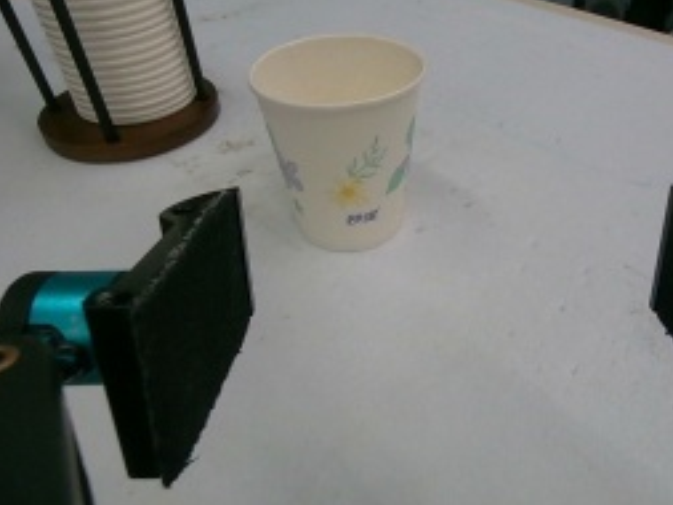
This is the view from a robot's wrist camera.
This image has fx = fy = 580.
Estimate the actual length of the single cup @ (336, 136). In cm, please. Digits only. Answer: 9.9
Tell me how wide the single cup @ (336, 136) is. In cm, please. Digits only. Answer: 5.8
